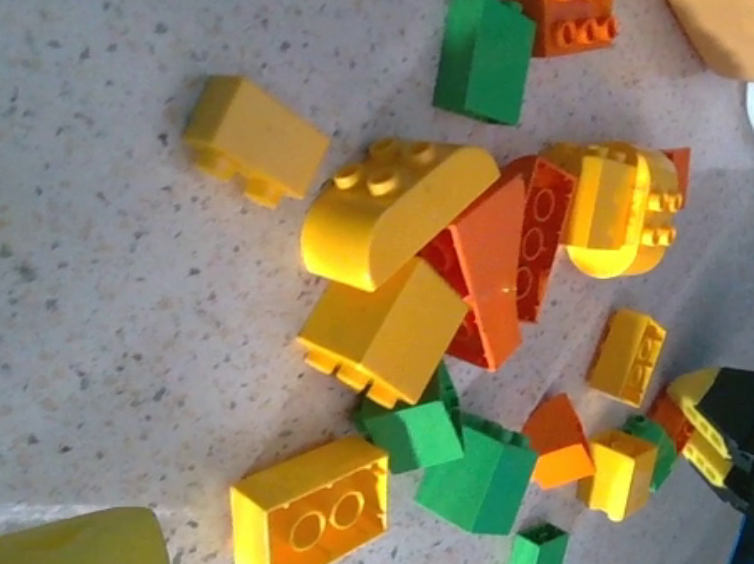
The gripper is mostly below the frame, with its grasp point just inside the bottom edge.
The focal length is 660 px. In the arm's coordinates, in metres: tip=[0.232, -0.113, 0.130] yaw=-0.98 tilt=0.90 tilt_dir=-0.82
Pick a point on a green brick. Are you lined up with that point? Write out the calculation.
Green brick: pixel (487, 39)
Going straight down, the gripper lands at: (116, 336)
Error right in the picture ≈ 0.128 m
Error up in the picture ≈ 0.073 m
Picture right, in the arm's axes = (cos(yaw), sin(yaw)) = (cos(-0.98), sin(-0.98)) = (0.557, -0.830)
Picture up, in the arm's axes = (-sin(yaw), cos(yaw)) = (0.830, 0.557)
Move = error right · picture right + error up · picture up = 0.128 · (0.557, -0.830) + 0.073 · (0.830, 0.557) = (0.132, -0.066) m
Goal = tip + move = (0.232, -0.113) + (0.132, -0.066) = (0.364, -0.179) m
Distance to move = √(0.132² + (-0.066)²) = 0.148 m
Lined up (within 0.02 m)? 0.148 ≥ 0.02, so no
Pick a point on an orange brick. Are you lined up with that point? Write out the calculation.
Orange brick: pixel (555, 430)
Going straight down, the gripper lands at: (116, 336)
Error right in the picture ≈ 0.181 m
Error up in the picture ≈ -0.105 m
Picture right, in the arm's axes = (cos(yaw), sin(yaw)) = (cos(-0.98), sin(-0.98)) = (0.557, -0.830)
Picture up, in the arm's axes = (-sin(yaw), cos(yaw)) = (0.830, 0.557)
Move = error right · picture right + error up · picture up = 0.181 · (0.557, -0.830) + (-0.105) · (0.830, 0.557) = (0.014, -0.209) m
Goal = tip + move = (0.232, -0.113) + (0.014, -0.209) = (0.246, -0.322) m
Distance to move = √(0.014² + (-0.209)²) = 0.209 m
Lined up (within 0.02 m)? 0.209 ≥ 0.02, so no
